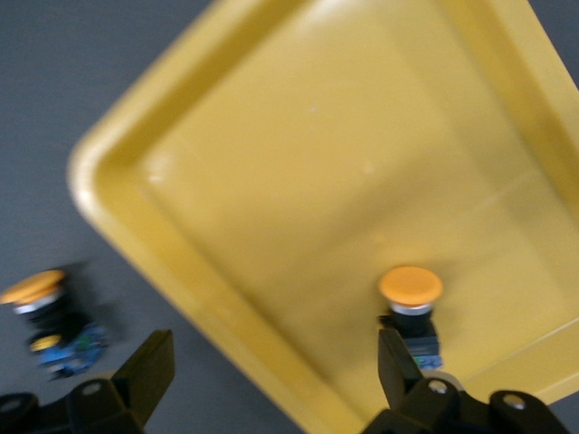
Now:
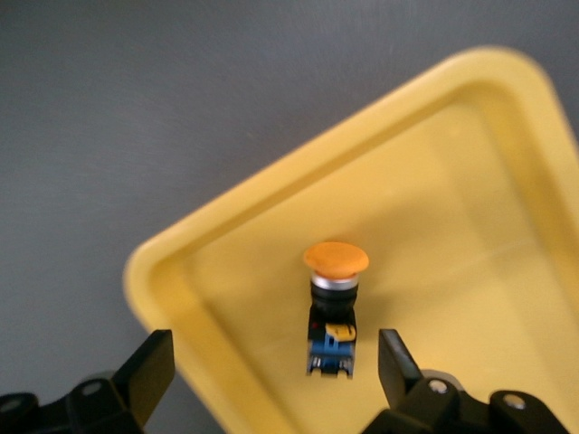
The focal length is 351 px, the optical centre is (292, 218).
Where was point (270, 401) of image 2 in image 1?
[248, 308]
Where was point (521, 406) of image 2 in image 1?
on the gripper
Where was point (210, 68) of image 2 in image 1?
out of view
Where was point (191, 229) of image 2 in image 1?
[125, 118]
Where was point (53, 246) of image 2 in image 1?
[1, 180]
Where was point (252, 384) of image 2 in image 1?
[226, 291]
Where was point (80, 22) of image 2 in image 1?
out of view
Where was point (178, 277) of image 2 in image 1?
[130, 185]
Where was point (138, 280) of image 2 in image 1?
[84, 185]
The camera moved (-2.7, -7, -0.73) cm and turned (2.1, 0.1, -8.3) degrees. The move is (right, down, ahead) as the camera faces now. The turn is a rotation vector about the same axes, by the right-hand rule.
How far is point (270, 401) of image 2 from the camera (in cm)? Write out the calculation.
Match in image 1: (248, 308)
Lens distortion: small
Without the rotation = (248, 308) rotated by (-2.1, -0.1, 8.3) degrees = (233, 314)
Shift in y = 314 − 401 = -87 px
Pixels from centre = 314 − 218 = 96 px
Depth = (focal length × move down − pixels from centre × move ahead) ÷ shift = (351 × (-7) − 96 × (-0.73)) ÷ (-87) = (-2457 − (-70.08)) ÷ (-87) = -2386.92 ÷ (-87) = 27.4 cm
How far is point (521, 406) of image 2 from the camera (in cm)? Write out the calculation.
Match in image 1: it moves with the camera, so can't triangulate
Depth by eye ≈ 9.2 cm
